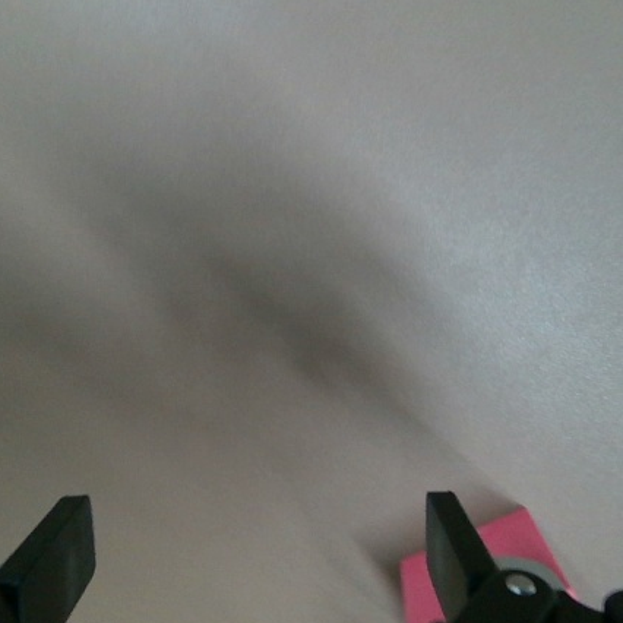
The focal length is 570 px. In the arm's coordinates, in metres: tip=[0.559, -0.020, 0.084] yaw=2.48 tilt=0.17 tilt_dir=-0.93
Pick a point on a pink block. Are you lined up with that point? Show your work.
Pink block: pixel (511, 537)
Going straight down, the gripper lands at: (306, 415)
Offset right in the image ≈ 0.085 m
Offset up in the image ≈ -0.042 m
Image right, in the arm's axes = (cos(yaw), sin(yaw)) = (cos(2.48), sin(2.48)) = (-0.789, 0.614)
Image up, in the arm's axes = (-sin(yaw), cos(yaw)) = (-0.614, -0.789)
Move = offset right × image right + offset up × image up = 0.085 × (-0.789, 0.614) + (-0.042) × (-0.614, -0.789) = (-0.041, 0.085) m
Goal = tip + move = (0.559, -0.020) + (-0.041, 0.085) = (0.518, 0.065) m
Length of the move = √((-0.041)² + 0.085²) = 0.094 m
Lined up (within 0.02 m)? 0.094 ≥ 0.02, so no
